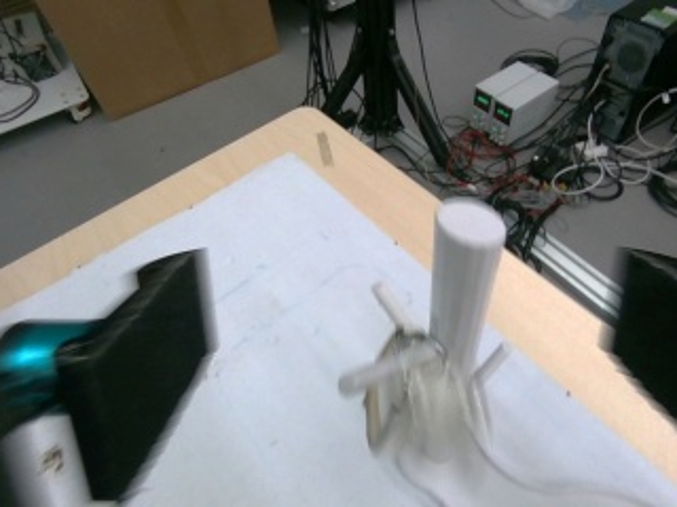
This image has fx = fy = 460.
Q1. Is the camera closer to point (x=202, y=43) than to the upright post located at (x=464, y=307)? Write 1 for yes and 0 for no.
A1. 0

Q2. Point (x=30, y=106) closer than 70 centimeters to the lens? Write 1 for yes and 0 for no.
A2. 0

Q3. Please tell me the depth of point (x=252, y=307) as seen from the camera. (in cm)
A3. about 42.6 centimeters

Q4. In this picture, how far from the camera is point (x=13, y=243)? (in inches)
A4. about 57.4 inches

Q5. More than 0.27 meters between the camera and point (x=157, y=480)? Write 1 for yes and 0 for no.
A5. 1

